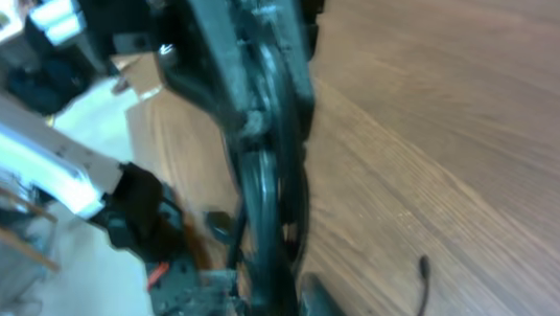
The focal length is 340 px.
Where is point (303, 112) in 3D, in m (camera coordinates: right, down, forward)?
(0.006, -0.011, 0.081)

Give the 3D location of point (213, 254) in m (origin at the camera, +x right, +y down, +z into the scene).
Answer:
(-0.097, 0.141, 0.491)

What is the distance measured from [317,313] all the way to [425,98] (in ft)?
1.901

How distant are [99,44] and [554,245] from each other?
45.5 cm

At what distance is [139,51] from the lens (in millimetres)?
144

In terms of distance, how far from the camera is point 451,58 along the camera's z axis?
0.637 m

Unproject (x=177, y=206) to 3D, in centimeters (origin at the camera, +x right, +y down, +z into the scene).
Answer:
(-17.0, 8.0, 55.5)

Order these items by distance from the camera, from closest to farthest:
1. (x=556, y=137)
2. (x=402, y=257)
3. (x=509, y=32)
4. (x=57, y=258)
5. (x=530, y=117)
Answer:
(x=402, y=257) → (x=556, y=137) → (x=530, y=117) → (x=509, y=32) → (x=57, y=258)

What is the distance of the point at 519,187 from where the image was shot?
42.1cm

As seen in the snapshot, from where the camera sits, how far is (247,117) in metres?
0.076

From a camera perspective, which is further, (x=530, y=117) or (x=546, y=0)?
(x=546, y=0)

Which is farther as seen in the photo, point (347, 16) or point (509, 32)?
point (347, 16)

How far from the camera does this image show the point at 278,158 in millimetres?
79

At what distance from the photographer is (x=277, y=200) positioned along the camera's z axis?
82 mm

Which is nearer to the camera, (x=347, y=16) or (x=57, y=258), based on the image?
(x=347, y=16)

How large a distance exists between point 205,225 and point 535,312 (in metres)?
0.425

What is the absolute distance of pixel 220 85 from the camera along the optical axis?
8.1 centimetres

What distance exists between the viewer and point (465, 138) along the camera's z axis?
499mm

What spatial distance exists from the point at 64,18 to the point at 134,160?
0.785 metres

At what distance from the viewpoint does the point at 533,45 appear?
59.3 cm

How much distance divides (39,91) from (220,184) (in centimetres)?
355.2

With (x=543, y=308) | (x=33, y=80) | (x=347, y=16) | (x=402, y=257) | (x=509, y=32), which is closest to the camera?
(x=543, y=308)

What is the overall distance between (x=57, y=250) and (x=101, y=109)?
1527 millimetres
